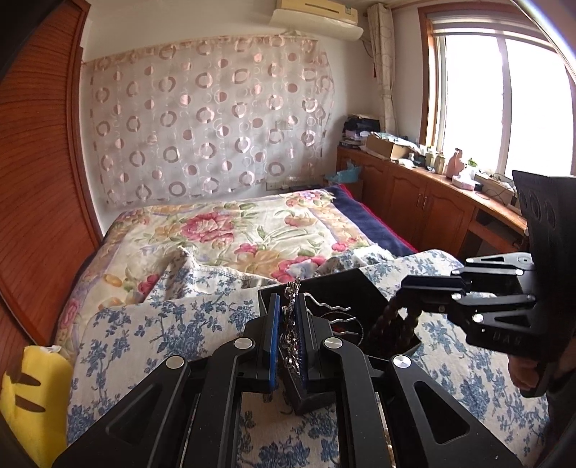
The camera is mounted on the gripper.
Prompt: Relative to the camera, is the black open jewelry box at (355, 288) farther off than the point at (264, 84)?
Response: No.

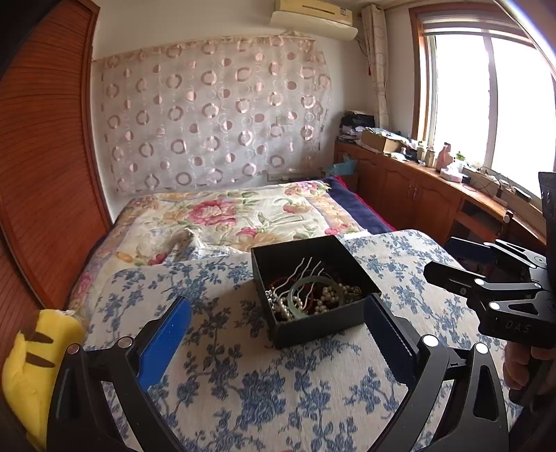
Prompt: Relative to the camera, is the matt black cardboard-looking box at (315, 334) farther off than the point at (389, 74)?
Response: No.

